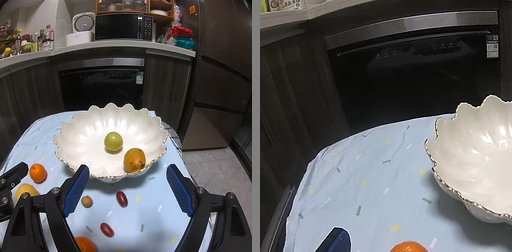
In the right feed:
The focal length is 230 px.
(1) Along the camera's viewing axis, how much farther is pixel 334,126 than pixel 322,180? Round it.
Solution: 48 cm behind.
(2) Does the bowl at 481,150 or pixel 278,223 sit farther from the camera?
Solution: I'd go with pixel 278,223.
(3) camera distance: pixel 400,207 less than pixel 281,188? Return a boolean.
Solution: True
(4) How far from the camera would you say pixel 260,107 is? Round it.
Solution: The camera is 45 cm from pixel 260,107.
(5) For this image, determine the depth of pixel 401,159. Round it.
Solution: Roughly 40 cm.
